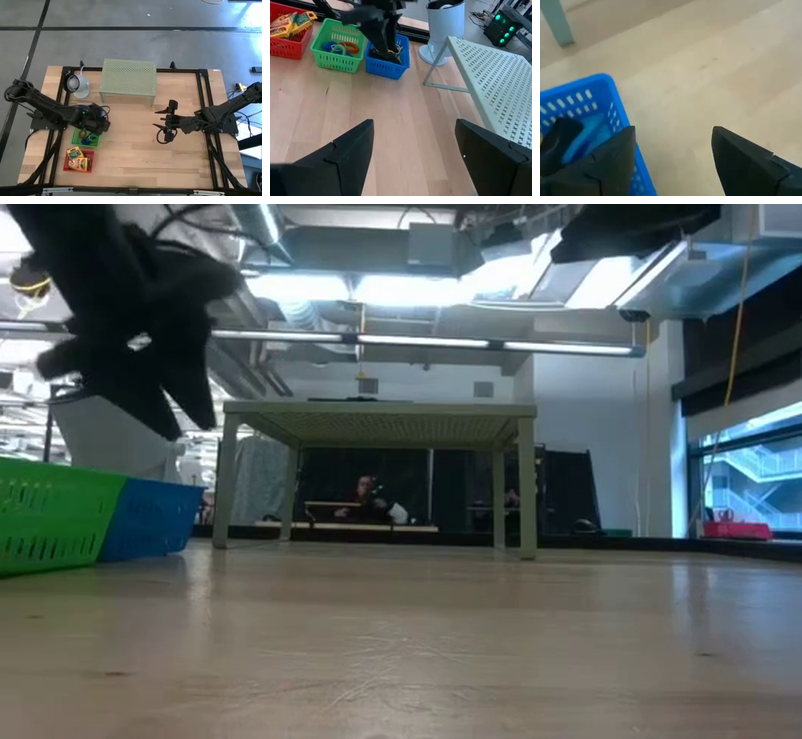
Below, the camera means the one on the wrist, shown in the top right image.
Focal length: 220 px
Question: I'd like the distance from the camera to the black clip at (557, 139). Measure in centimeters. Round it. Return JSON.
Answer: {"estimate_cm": 16}

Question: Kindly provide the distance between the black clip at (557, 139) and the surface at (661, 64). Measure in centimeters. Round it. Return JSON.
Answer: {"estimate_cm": 12}

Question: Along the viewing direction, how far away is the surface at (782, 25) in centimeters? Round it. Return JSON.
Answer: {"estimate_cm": 27}

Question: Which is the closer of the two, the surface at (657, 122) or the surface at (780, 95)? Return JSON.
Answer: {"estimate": "surface at (657, 122)"}

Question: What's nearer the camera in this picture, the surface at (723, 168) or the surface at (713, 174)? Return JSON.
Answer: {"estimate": "surface at (723, 168)"}

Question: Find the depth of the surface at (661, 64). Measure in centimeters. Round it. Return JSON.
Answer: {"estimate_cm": 22}

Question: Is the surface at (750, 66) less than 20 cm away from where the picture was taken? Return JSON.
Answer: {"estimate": false}

